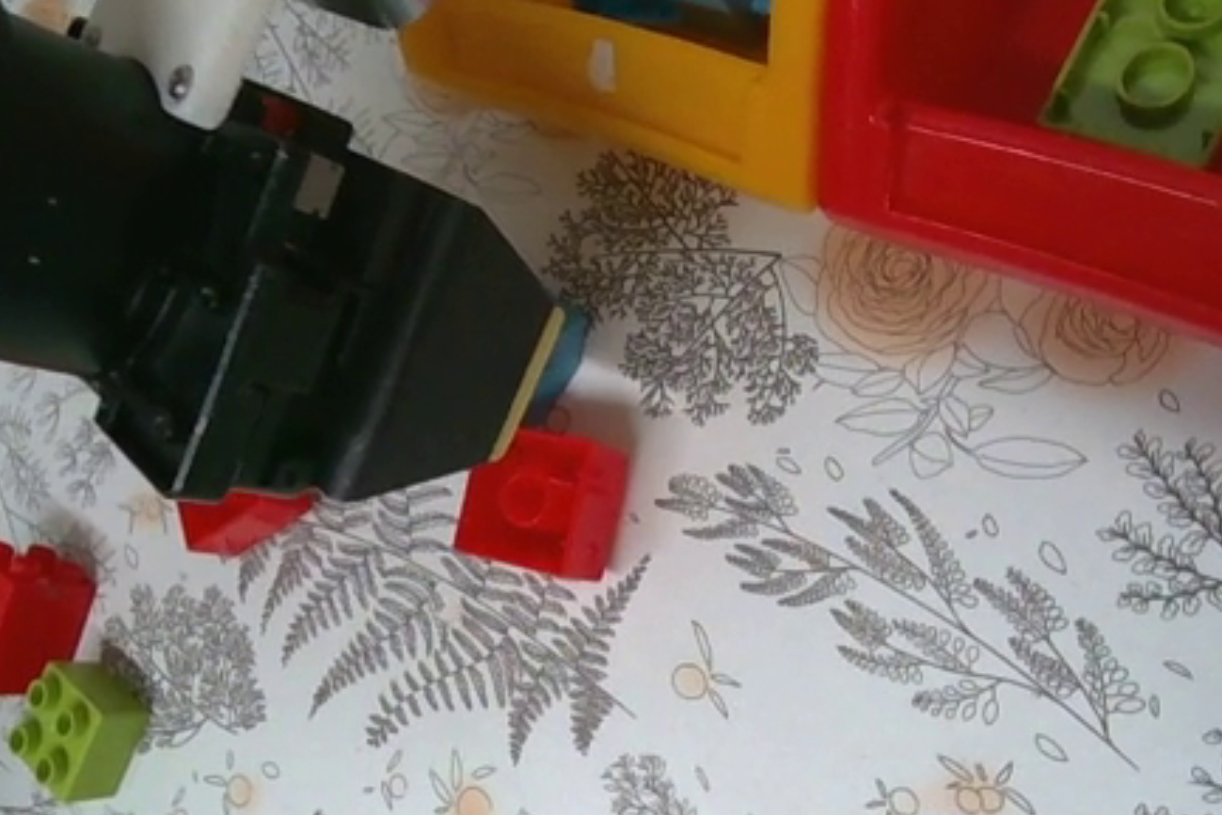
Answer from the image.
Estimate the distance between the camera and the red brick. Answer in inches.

10.0 in from the camera.

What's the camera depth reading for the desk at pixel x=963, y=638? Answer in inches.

That's 8.8 in.

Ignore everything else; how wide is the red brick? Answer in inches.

Around 1.4 in across.

